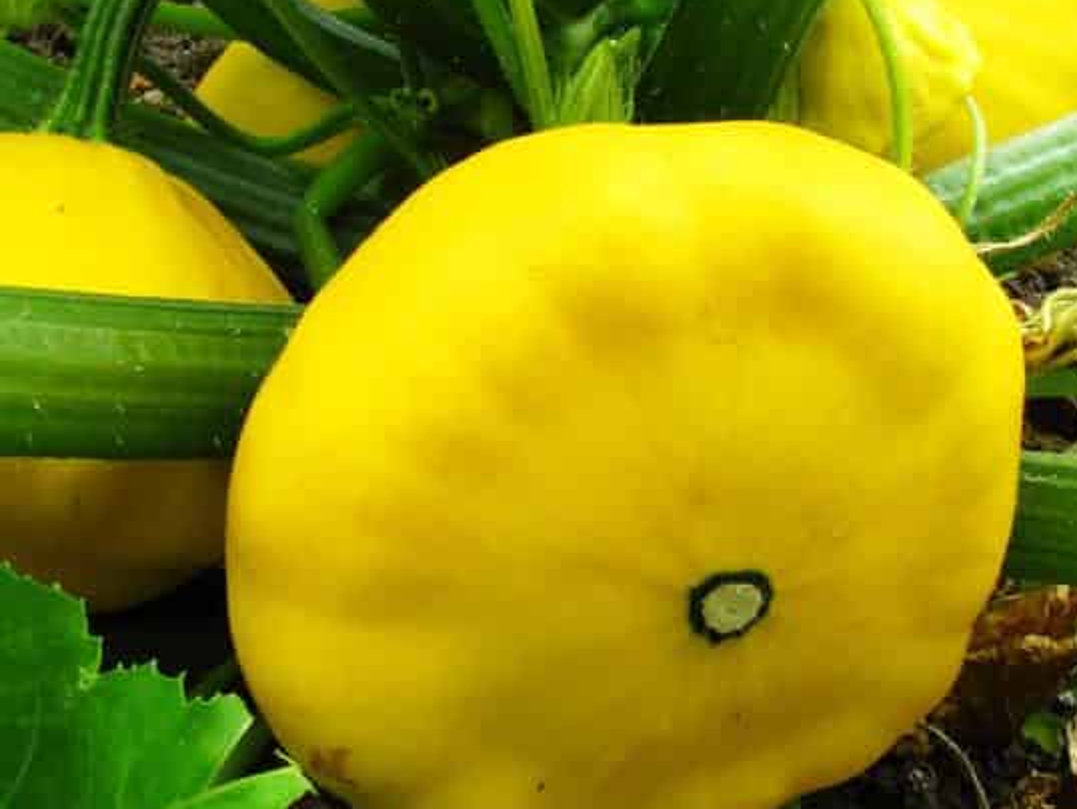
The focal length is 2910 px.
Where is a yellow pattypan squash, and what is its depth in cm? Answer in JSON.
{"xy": [625, 495], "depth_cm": 58.0}
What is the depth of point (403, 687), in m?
0.589
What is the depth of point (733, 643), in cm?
60.1
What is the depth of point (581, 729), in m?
0.599
